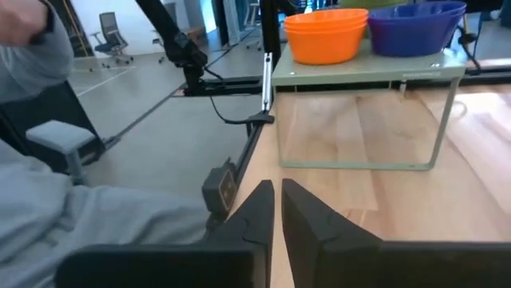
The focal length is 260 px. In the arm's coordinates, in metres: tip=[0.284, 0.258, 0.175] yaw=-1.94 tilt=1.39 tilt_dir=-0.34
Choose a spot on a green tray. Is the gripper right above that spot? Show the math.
Green tray: at (359, 76)
Where the gripper would land: below the picture
Offset right in the picture ≈ 0.122 m
Offset up in the picture ≈ 0.248 m
Picture right, in the arm's axes = (cos(yaw), sin(yaw)) = (cos(-1.94), sin(-1.94)) = (-0.361, -0.933)
Picture up, in the arm's axes = (-sin(yaw), cos(yaw)) = (0.933, -0.361)
Move = offset right × picture right + offset up × picture up = 0.122 × (-0.361, -0.933) + 0.248 × (0.933, -0.361) = (0.187, -0.203) m
Goal = tip + move = (0.284, 0.258) + (0.187, -0.203) = (0.471, 0.055) m
Length of the move = √(0.187² + (-0.203)²) = 0.276 m
Lined up (within 0.02 m)? 0.276 ≥ 0.02, so no
